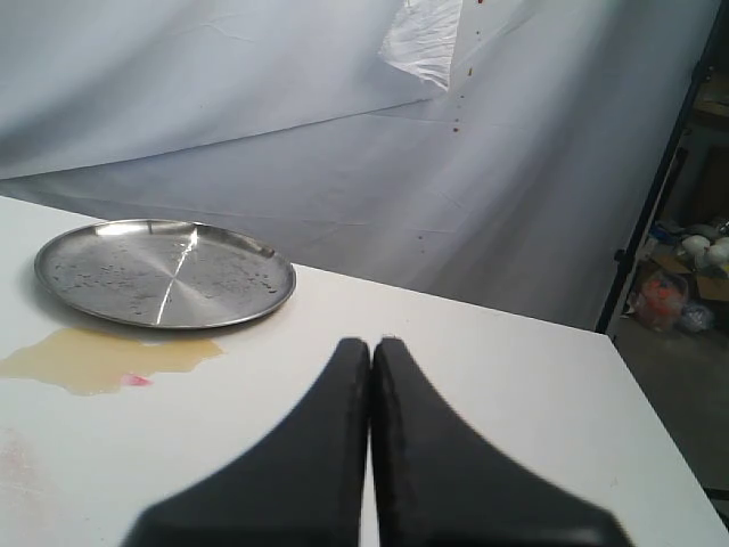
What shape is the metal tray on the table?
The metal tray is round.
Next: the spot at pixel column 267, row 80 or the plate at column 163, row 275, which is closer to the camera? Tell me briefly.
Looks like the plate at column 163, row 275.
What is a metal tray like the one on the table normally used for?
Serving or carrying food
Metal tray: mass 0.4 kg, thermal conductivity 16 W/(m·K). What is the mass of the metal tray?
The metal tray has a mass of 0.4 kg.
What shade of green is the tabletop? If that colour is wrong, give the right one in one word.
White
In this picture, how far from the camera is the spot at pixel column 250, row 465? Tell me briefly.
2.7 inches.
